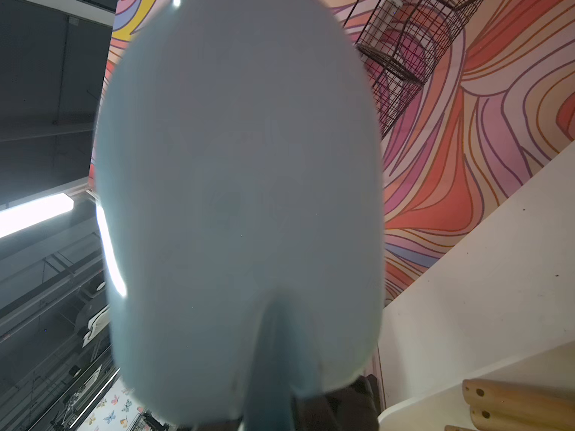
Prompt: Estimate the real-world distance between the surface at (404, 145) and the surface at (545, 13). Give it in cm.
Response: 26.7 cm

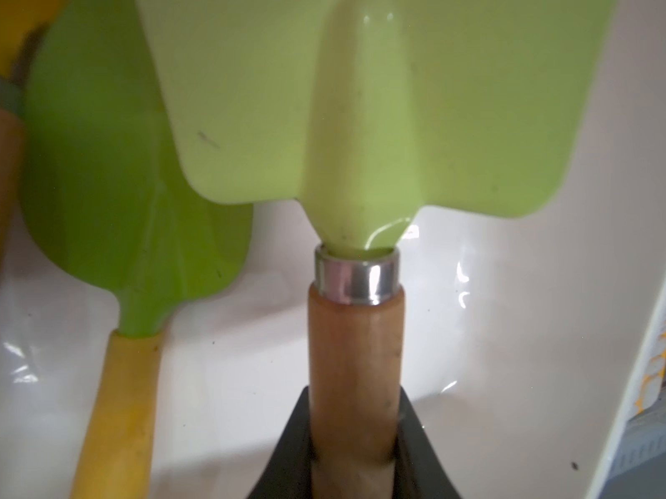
Prompt: Estimate the real-world distance between the surface at (649, 394) and the surface at (436, 407). Give it in cm.
Response: 18.0 cm

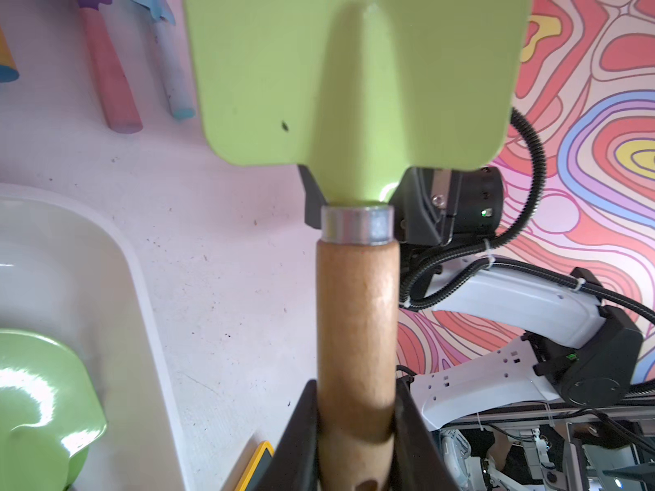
Prompt: Estimate the real-world distance between the surface at (633, 296) and the surface at (524, 274). Give it in cm.
Response: 48.9 cm

